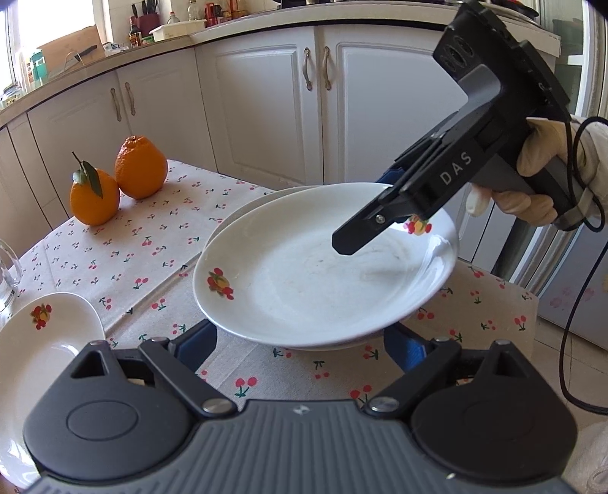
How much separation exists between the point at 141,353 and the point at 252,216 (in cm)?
14.7

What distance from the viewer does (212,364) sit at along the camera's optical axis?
0.179 meters

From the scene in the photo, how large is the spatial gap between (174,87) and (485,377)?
1.294m

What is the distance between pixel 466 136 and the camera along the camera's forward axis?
11.2cm

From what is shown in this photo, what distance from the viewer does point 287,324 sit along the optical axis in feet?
0.493

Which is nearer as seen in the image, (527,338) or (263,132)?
(527,338)

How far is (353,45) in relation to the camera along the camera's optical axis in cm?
61.3

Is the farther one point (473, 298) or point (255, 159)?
point (255, 159)

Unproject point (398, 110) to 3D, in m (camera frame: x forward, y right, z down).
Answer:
(0.674, 0.268, -0.398)

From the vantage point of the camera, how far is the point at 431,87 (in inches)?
22.67

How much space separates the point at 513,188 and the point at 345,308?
142 mm

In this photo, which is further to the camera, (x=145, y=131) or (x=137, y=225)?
(x=145, y=131)

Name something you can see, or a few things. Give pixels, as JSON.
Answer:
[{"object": "deep white dish", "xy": [41, 342]}]

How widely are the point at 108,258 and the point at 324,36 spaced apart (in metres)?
0.790

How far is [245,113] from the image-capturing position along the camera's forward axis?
1010 mm

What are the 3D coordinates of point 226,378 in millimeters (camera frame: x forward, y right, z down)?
(171, -50, 82)

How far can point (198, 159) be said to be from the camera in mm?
1233

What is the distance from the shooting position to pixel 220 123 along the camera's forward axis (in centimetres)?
112.9
